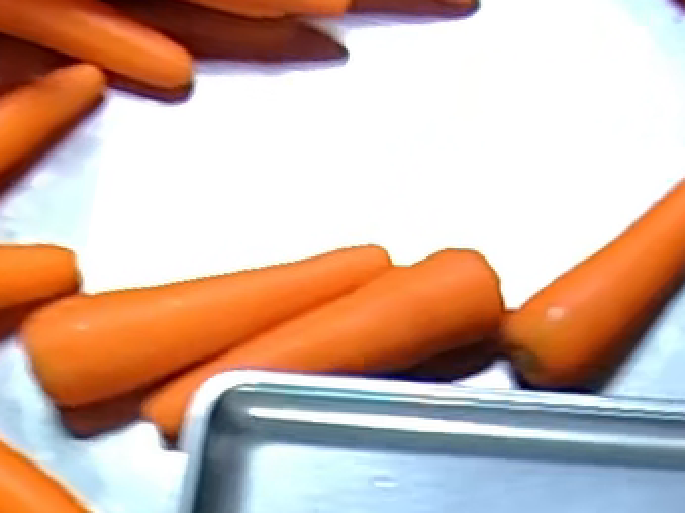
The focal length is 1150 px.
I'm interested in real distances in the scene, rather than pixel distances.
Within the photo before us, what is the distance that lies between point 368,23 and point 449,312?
0.19 meters

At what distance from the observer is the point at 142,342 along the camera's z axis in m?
0.53

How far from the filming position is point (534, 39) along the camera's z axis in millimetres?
648

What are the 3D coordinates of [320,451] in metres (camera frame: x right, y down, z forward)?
(-0.007, 0.070, 0.429)

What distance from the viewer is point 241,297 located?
54.1 centimetres

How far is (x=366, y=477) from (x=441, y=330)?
4.69 inches

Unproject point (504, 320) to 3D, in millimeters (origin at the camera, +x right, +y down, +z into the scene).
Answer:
(75, 29, 526)

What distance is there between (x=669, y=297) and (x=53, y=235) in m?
0.31

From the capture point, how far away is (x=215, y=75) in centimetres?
64.7

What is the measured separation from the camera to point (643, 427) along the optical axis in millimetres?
415

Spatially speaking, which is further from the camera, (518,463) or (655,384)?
(655,384)

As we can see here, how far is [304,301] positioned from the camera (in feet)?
1.77

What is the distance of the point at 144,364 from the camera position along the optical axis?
530 mm

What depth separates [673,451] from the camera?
1.341 ft

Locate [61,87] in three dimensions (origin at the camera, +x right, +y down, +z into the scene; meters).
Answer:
(-0.143, -0.088, 0.617)

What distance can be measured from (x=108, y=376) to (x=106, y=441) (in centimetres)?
3.7

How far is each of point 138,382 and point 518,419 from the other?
191 mm

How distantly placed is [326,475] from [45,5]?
0.31 metres

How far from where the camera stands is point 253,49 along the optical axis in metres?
0.65
